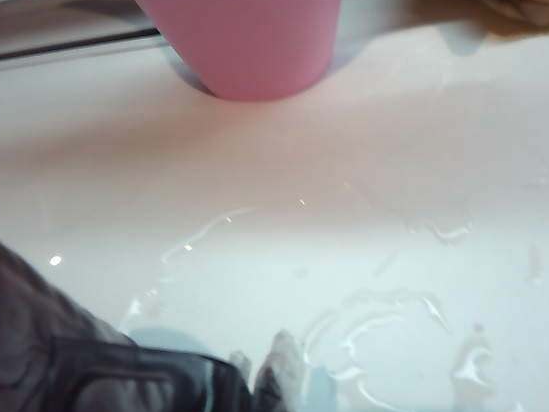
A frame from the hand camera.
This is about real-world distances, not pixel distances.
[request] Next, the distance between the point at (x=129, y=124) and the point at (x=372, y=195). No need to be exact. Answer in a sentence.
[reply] The distance from the point at (x=129, y=124) to the point at (x=372, y=195) is 16 centimetres.
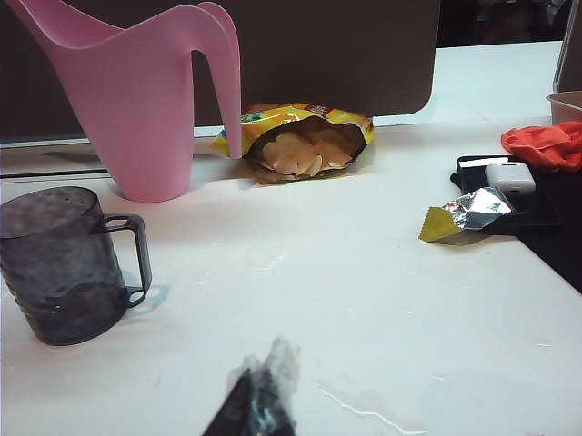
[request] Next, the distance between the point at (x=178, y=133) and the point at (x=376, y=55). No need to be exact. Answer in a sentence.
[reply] The distance from the point at (x=178, y=133) to the point at (x=376, y=55) is 33 centimetres.
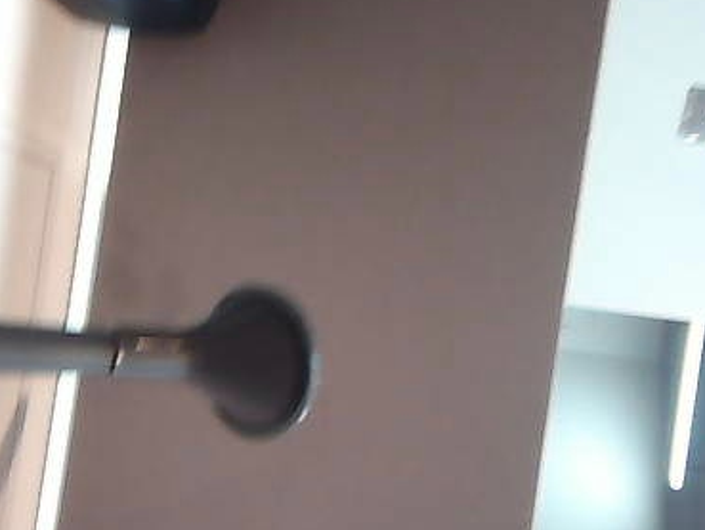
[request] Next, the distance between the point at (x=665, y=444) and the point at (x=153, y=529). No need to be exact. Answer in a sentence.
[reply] The distance from the point at (x=665, y=444) to the point at (x=153, y=529) is 419 centimetres.
